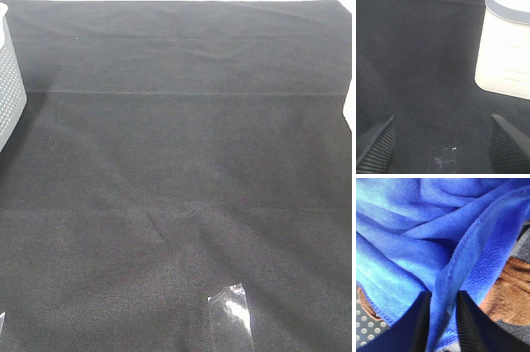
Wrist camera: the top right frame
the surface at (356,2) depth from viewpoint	0.619m
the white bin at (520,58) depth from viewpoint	0.336m
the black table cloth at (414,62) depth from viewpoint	0.475m
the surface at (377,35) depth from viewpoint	0.529m
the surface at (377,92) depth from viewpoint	0.416m
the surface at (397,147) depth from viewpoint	0.351m
